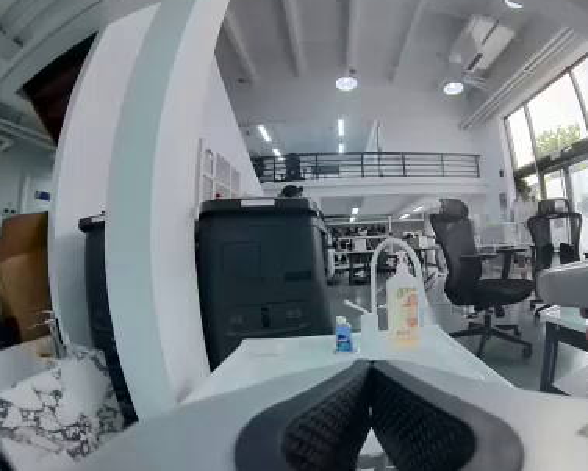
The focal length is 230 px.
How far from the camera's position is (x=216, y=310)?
96.5cm

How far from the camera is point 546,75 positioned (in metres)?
2.38

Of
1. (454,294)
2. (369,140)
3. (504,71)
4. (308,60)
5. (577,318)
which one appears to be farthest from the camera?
(369,140)

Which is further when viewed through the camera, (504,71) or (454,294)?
(504,71)

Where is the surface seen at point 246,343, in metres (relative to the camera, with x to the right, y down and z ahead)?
(-0.181, 0.375, 0.812)

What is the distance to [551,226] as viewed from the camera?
1.33 m

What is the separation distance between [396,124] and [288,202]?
602.7 centimetres

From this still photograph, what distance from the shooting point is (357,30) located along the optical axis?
157.13 inches

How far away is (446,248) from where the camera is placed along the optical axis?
141.4 cm

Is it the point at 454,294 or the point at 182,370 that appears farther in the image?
the point at 454,294

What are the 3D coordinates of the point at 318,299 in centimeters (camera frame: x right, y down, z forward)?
(9.8, 27.9, 100.6)

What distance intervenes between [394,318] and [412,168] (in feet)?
20.16

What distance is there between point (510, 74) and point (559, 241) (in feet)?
14.86

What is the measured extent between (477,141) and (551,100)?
2.47 meters

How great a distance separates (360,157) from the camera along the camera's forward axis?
19.836 ft

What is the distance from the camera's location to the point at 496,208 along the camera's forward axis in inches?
181.71

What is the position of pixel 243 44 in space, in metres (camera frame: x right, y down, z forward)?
(-1.354, -4.143, 4.583)

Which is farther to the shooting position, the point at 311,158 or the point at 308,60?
the point at 311,158

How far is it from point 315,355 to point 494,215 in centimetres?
644.6

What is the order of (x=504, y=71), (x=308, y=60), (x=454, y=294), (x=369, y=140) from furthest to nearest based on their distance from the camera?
(x=369, y=140) → (x=308, y=60) → (x=504, y=71) → (x=454, y=294)

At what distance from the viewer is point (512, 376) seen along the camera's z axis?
0.83 m

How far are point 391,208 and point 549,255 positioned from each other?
5037 millimetres

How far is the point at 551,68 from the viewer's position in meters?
2.19
